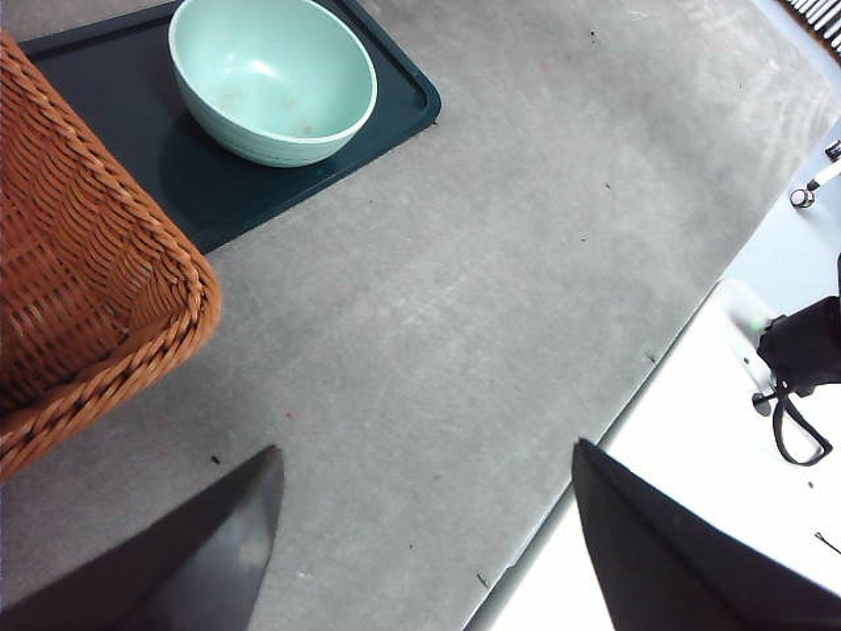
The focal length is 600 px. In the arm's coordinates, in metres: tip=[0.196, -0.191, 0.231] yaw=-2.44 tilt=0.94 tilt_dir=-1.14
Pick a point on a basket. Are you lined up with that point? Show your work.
Basket: pixel (112, 299)
Going straight down, the gripper lands at: (285, 584)
Offset right in the picture ≈ -0.105 m
Offset up in the picture ≈ 0.123 m
Picture right, in the arm's axes = (cos(yaw), sin(yaw)) = (cos(-2.44), sin(-2.44)) = (-0.764, -0.645)
Picture up, in the arm's axes = (-sin(yaw), cos(yaw)) = (0.645, -0.764)
Move = offset right * picture right + offset up * picture up = -0.105 * (-0.764, -0.645) + 0.123 * (0.645, -0.764) = (0.160, -0.026) m
Goal = tip + move = (0.196, -0.191) + (0.160, -0.026) = (0.356, -0.217) m
Length of the move = sqrt(0.160^2 + (-0.026)^2) = 0.162 m
Lined up (within 0.02 m)? 0.162 >= 0.02, so no
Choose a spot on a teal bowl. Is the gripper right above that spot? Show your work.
Teal bowl: pixel (276, 78)
Going straight down, the gripper lands at: (285, 584)
Offset right in the picture ≈ -0.049 m
Offset up in the picture ≈ 0.315 m
Picture right, in the arm's axes = (cos(yaw), sin(yaw)) = (cos(-2.44), sin(-2.44)) = (-0.764, -0.645)
Picture up, in the arm's axes = (-sin(yaw), cos(yaw)) = (0.645, -0.764)
Move = offset right * picture right + offset up * picture up = -0.049 * (-0.764, -0.645) + 0.315 * (0.645, -0.764) = (0.241, -0.209) m
Goal = tip + move = (0.196, -0.191) + (0.241, -0.209) = (0.437, -0.400) m
Length of the move = sqrt(0.241^2 + (-0.209)^2) = 0.319 m
Lined up (within 0.02 m)? 0.319 >= 0.02, so no
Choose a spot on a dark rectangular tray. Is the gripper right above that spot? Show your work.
Dark rectangular tray: pixel (109, 66)
Going straight down, the gripper lands at: (285, 584)
Offset right in the picture ≈ -0.147 m
Offset up in the picture ≈ 0.286 m
Picture right, in the arm's axes = (cos(yaw), sin(yaw)) = (cos(-2.44), sin(-2.44)) = (-0.764, -0.645)
Picture up, in the arm's axes = (-sin(yaw), cos(yaw)) = (0.645, -0.764)
Move = offset right * picture right + offset up * picture up = -0.147 * (-0.764, -0.645) + 0.286 * (0.645, -0.764) = (0.297, -0.124) m
Goal = tip + move = (0.196, -0.191) + (0.297, -0.124) = (0.493, -0.315) m
Length of the move = sqrt(0.297^2 + (-0.124)^2) = 0.322 m
Lined up (within 0.02 m)? 0.322 >= 0.02, so no
